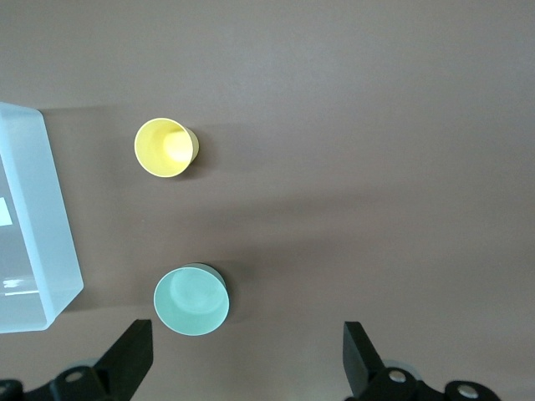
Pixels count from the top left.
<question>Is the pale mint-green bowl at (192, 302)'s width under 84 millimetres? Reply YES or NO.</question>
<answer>NO.</answer>
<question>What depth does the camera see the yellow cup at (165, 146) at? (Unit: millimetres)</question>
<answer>Approx. 481 millimetres.</answer>
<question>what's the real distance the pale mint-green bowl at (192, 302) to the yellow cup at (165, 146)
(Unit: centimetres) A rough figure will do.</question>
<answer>Approx. 27 centimetres.</answer>
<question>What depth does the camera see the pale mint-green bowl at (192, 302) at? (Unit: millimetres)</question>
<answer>Approx. 562 millimetres.</answer>
